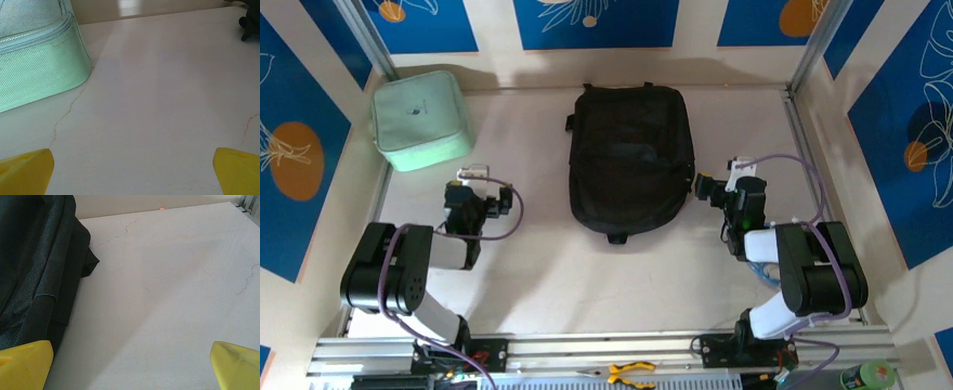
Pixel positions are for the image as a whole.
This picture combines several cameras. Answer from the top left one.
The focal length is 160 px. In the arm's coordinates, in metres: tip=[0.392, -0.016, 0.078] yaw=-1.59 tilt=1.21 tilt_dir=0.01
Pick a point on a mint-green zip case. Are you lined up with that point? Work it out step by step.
Mint-green zip case: at (36, 69)
Where the gripper would land if lowered vertically: (139, 187)
Gap right in the image ≈ -0.114 m
Gap up in the image ≈ 0.115 m
Image right, in the arm's axes = (cos(yaw), sin(yaw)) = (cos(-1.59), sin(-1.59)) = (-0.019, -1.000)
Image up, in the arm's axes = (-sin(yaw), cos(yaw)) = (1.000, -0.019)
Move = gap right × image right + gap up × image up = -0.114 × (-0.019, -1.000) + 0.115 × (1.000, -0.019) = (0.117, 0.112) m
Target = tip + move = (0.392, -0.016) + (0.117, 0.112) = (0.509, 0.096) m
Length of the move = √(0.117² + 0.112²) = 0.162 m
Lined up (within 0.02 m)? 0.162 ≥ 0.02, so no
